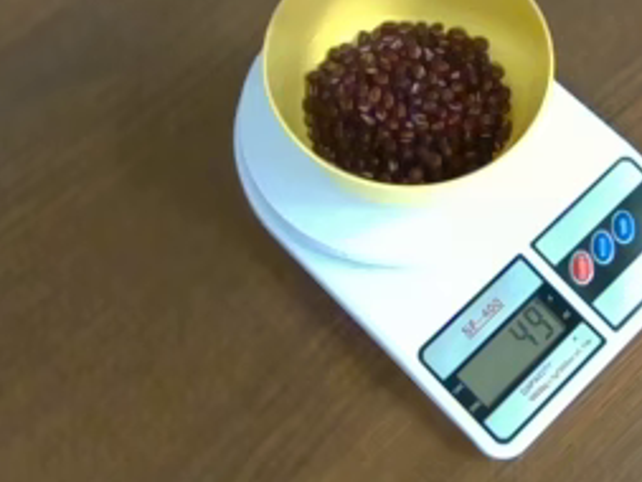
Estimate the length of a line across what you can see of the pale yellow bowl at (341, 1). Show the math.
Actual span ≈ 12.0 cm
Edges: (265, 82), (549, 82)
Apparent span = 549 - 265 = 284 px
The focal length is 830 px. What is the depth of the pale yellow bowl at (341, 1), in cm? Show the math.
Distance from the camera = focal length · actual span / apparent span = 830 · 12.0 / 284 = 35.1 cm
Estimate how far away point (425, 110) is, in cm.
37.0
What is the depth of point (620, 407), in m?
0.38
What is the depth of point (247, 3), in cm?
45.1
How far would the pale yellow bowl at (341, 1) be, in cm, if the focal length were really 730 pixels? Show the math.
Distance from the camera = focal length · actual span / apparent span = 730 · 12.0 / 284 = 30.8 cm
